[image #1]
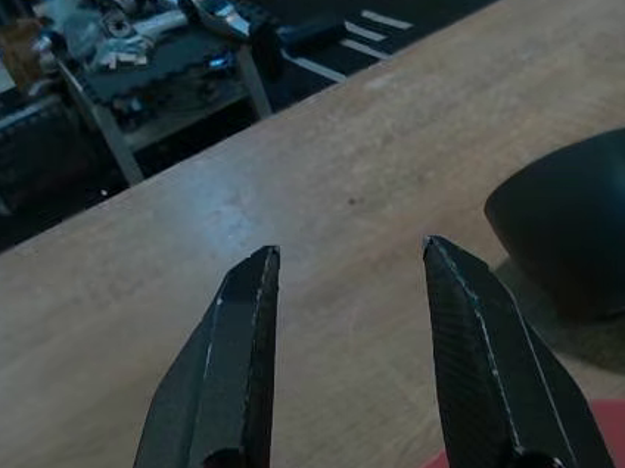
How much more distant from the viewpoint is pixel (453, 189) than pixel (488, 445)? 0.321 metres
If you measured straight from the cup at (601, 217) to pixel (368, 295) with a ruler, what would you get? 0.131 metres
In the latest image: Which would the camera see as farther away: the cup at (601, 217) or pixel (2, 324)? pixel (2, 324)
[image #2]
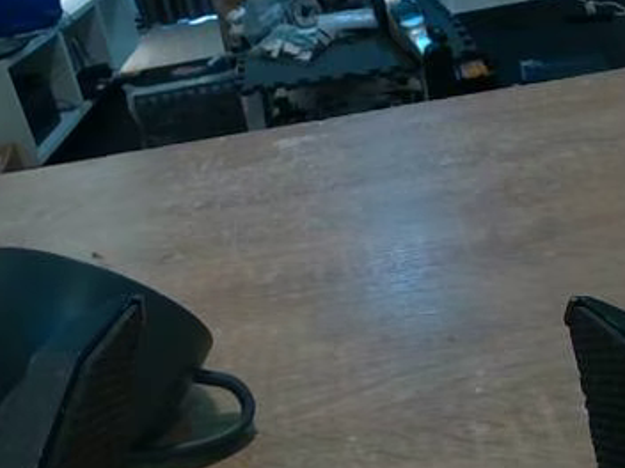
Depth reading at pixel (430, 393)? 0.264 metres
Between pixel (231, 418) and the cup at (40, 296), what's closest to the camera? the cup at (40, 296)
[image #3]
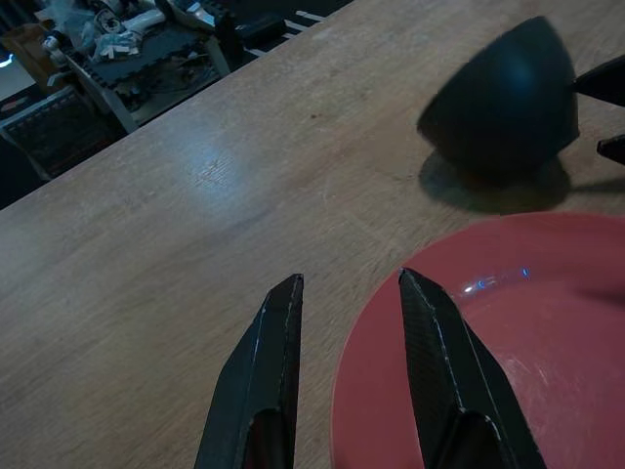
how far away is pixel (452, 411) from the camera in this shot 0.067 metres
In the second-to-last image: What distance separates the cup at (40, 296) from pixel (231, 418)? 0.089 metres
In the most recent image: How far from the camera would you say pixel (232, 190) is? 0.322 metres
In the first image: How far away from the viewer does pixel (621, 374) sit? 0.264 metres
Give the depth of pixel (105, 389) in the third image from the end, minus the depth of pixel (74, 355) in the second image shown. 0.258 metres
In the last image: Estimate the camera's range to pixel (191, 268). 0.277 metres
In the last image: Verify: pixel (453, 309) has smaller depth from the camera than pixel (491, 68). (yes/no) yes
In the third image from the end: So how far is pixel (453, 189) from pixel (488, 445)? 0.333 metres
